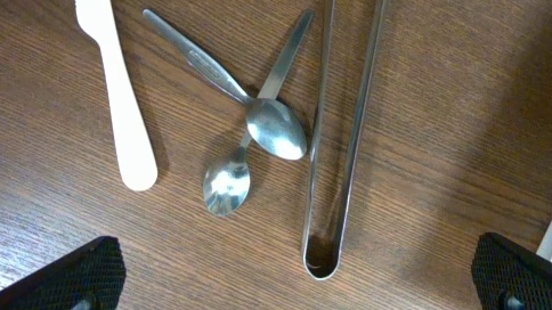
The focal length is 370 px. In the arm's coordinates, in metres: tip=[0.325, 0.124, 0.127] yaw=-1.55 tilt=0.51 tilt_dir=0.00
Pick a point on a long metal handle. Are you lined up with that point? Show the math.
Long metal handle: at (200, 59)
Spot straight below the gripper: (295, 190)
Offset right in the picture ≈ -0.060 m
Offset up in the picture ≈ 0.080 m
Picture right, in the arm's axes = (cos(yaw), sin(yaw)) = (cos(-1.55), sin(-1.55)) = (0.021, -1.000)
Picture up, in the arm's axes = (-sin(yaw), cos(yaw)) = (1.000, 0.021)
Move = offset right × picture right + offset up × picture up = -0.060 × (0.021, -1.000) + 0.080 × (1.000, 0.021) = (0.079, 0.062) m
Goal = tip + move = (0.325, 0.124) + (0.079, 0.062) = (0.404, 0.186) m
Distance to move = √(0.079² + 0.062²) = 0.100 m
Lined up (within 0.02 m)? 0.100 ≥ 0.02, so no
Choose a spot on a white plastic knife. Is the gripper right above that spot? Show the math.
White plastic knife: at (136, 158)
Spot straight below the gripper: (295, 190)
Offset right in the picture ≈ -0.097 m
Offset up in the picture ≈ 0.019 m
Picture right, in the arm's axes = (cos(yaw), sin(yaw)) = (cos(-1.55), sin(-1.55)) = (0.021, -1.000)
Picture up, in the arm's axes = (-sin(yaw), cos(yaw)) = (1.000, 0.021)
Move = offset right × picture right + offset up × picture up = -0.097 × (0.021, -1.000) + 0.019 × (1.000, 0.021) = (0.017, 0.097) m
Goal = tip + move = (0.325, 0.124) + (0.017, 0.097) = (0.342, 0.221) m
Distance to move = √(0.017² + 0.097²) = 0.098 m
Lined up (within 0.02 m)? 0.098 ≥ 0.02, so no
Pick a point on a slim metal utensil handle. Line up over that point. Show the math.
Slim metal utensil handle: at (321, 271)
Spot straight below the gripper: (295, 190)
Offset right in the picture ≈ 0.017 m
Offset up in the picture ≈ -0.050 m
Picture right, in the arm's axes = (cos(yaw), sin(yaw)) = (cos(-1.55), sin(-1.55)) = (0.021, -1.000)
Picture up, in the arm's axes = (-sin(yaw), cos(yaw)) = (1.000, 0.021)
Move = offset right × picture right + offset up × picture up = 0.017 × (0.021, -1.000) + (-0.050) × (1.000, 0.021) = (-0.050, -0.018) m
Goal = tip + move = (0.325, 0.124) + (-0.050, -0.018) = (0.275, 0.106) m
Distance to move = √((-0.050)² + (-0.018)²) = 0.053 m
Lined up to begin with (within 0.02 m)? 0.053 ≥ 0.02, so no
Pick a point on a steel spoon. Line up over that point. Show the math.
Steel spoon: at (273, 123)
Spot straight below the gripper: (295, 190)
Offset right in the picture ≈ -0.013 m
Offset up in the picture ≈ 0.041 m
Picture right, in the arm's axes = (cos(yaw), sin(yaw)) = (cos(-1.55), sin(-1.55)) = (0.021, -1.000)
Picture up, in the arm's axes = (-sin(yaw), cos(yaw)) = (1.000, 0.021)
Move = offset right × picture right + offset up × picture up = -0.013 × (0.021, -1.000) + 0.041 × (1.000, 0.021) = (0.041, 0.014) m
Goal = tip + move = (0.325, 0.124) + (0.041, 0.014) = (0.366, 0.138) m
Distance to move = √(0.041² + 0.014²) = 0.043 m
Lined up to begin with (within 0.02 m)? 0.043 ≥ 0.02, so no
